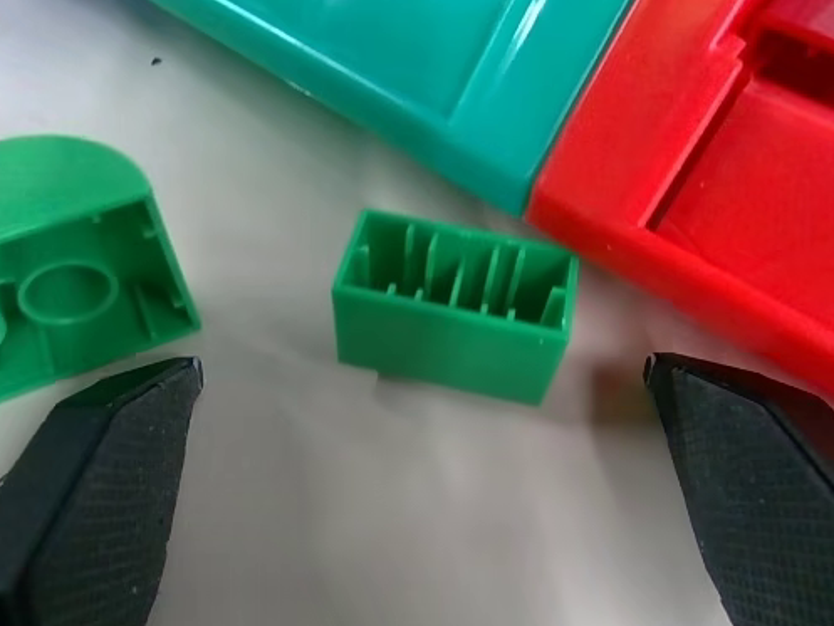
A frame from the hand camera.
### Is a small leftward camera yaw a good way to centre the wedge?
yes

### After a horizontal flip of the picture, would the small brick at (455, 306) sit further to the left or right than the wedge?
left

